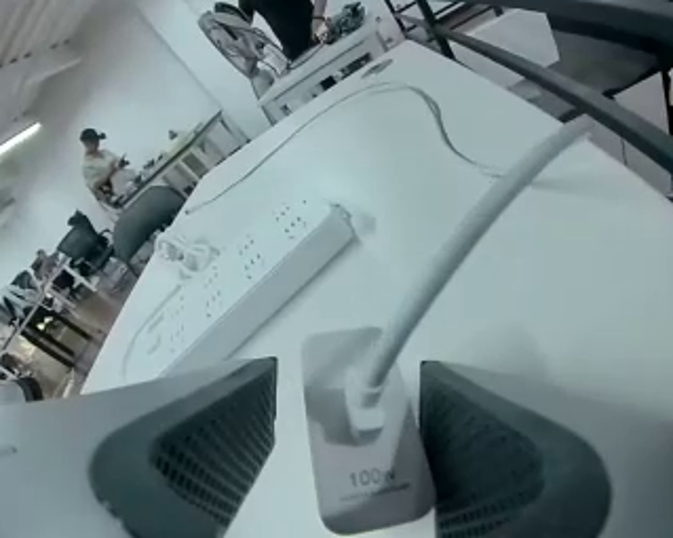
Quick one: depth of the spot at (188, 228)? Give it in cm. Around 53.3 cm
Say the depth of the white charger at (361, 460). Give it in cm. Around 8.7 cm
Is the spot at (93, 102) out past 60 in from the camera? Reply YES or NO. YES
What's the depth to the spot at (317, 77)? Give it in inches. Around 42.8 in
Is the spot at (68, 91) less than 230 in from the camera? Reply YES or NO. YES
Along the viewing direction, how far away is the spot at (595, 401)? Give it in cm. Around 9.3 cm
